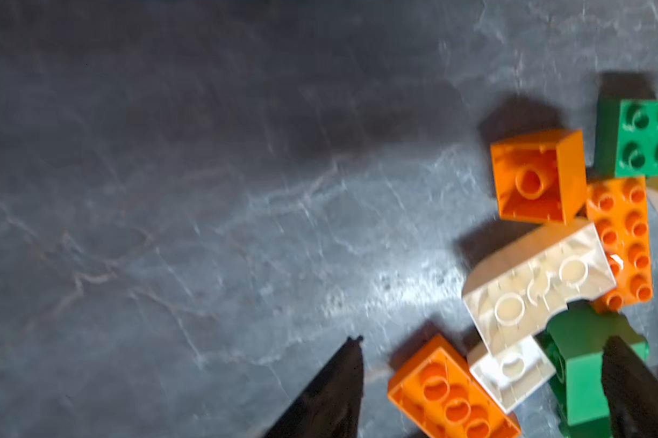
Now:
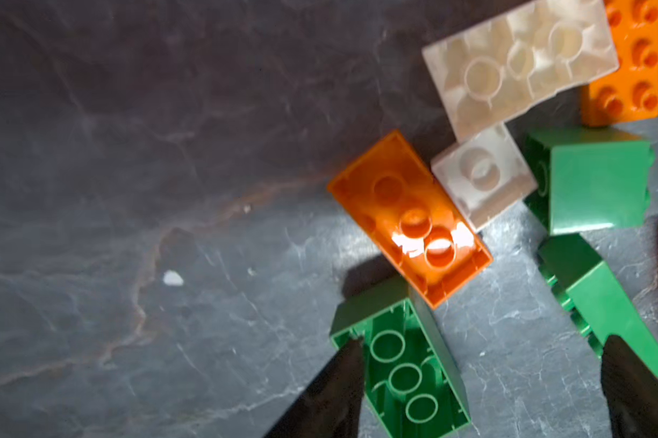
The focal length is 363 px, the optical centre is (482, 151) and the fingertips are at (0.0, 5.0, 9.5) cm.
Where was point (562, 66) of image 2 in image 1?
[571, 289]
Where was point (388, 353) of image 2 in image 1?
out of view
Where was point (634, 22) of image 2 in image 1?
[627, 231]
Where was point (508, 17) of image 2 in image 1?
[527, 263]
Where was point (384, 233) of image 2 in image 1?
[431, 421]
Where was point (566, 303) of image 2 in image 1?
out of view
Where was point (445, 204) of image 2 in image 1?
[481, 395]
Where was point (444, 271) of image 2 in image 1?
out of view
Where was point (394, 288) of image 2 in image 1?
out of view
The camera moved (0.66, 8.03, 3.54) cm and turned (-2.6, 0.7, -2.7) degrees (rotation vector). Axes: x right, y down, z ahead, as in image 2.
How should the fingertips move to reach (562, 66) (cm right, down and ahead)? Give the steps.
Match in image 1: (571, 289)
Lens distortion: small
Without the rotation = (571, 289) rotated by (2.6, -0.7, 2.7) degrees = (559, 274)
Shift in y = 274 - 66 = 208 px
Pixels from centre = 274 - 151 = 123 px
Depth = (focal length * move down - pixels from centre * move ahead) / shift = (363 * 8.03 - 123 * 3.54) / 208 = (2914.89 - 435.42) / 208 = 2479.47 / 208 = 11.9 cm
Right of the camera: about 2.6 cm
Down from the camera: about -2.6 cm
From the fingertips = (right, down, depth) - fingertips = (2.6, -2.6, 11.9) - (0.0, 5.0, 9.5) = (2.6, -7.6, 2.4) cm
Between the fingers? no
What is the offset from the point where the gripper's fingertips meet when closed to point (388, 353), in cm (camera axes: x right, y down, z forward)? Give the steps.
Match in image 1: out of view, so can't triangulate
Depth: about 14.0 cm
Right of the camera: about -3.6 cm
Down from the camera: about 7.3 cm
From the fingertips = (right, down, depth) - fingertips = (-3.6, 7.3, 14.0) - (0.0, 5.0, 9.5) = (-3.6, 2.3, 4.5) cm
Between the fingers? no
